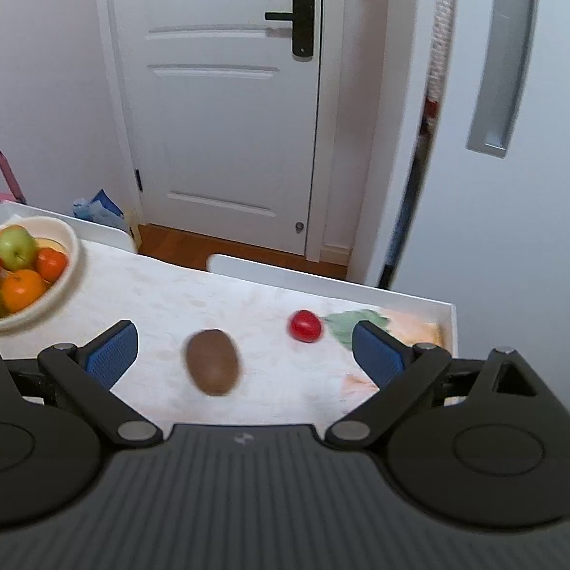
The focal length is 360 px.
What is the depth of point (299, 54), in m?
1.015
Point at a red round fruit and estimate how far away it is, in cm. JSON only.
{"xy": [304, 327], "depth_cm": 34.4}
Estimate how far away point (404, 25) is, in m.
0.332
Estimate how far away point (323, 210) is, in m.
1.364
